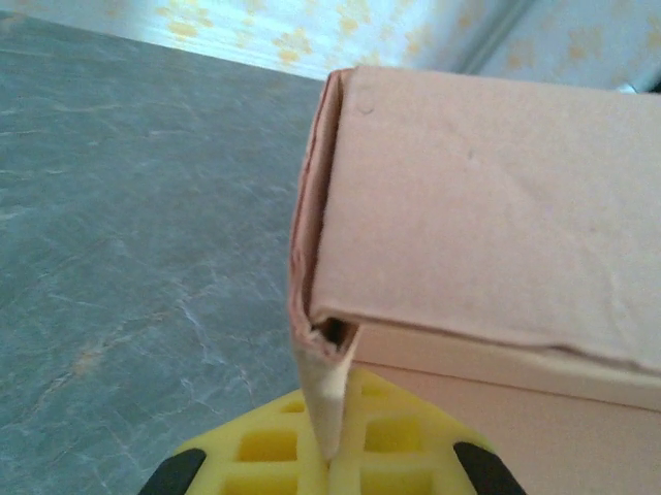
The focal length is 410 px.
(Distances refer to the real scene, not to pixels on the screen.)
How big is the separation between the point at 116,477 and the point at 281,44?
49.8 centimetres

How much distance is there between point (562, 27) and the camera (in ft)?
1.991

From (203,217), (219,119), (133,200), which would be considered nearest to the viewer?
(133,200)

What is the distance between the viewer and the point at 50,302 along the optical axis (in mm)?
220

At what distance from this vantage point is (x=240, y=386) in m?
0.243

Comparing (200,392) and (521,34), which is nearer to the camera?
(200,392)

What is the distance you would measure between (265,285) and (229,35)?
335mm

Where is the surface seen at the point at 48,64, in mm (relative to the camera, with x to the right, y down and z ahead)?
(-233, -155, 338)

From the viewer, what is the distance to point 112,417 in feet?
0.658

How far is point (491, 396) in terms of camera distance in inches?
4.84

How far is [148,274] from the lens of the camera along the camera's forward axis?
0.260 m

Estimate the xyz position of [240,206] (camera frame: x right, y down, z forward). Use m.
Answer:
(-0.072, -0.035, 0.342)

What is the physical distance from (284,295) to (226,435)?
9.40 inches

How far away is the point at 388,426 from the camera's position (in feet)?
0.228

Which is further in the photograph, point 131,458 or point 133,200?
point 133,200

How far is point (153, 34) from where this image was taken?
43.3 cm

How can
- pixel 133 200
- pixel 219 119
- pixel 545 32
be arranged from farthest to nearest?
pixel 545 32 → pixel 219 119 → pixel 133 200

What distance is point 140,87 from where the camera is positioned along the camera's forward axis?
1.247 ft

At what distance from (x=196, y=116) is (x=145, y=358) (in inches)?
10.05

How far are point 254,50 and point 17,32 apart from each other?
9.67 inches

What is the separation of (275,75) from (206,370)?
0.419 m

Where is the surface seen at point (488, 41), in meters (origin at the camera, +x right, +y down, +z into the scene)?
(0.272, -0.347, 0.675)

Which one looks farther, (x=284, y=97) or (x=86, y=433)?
(x=284, y=97)
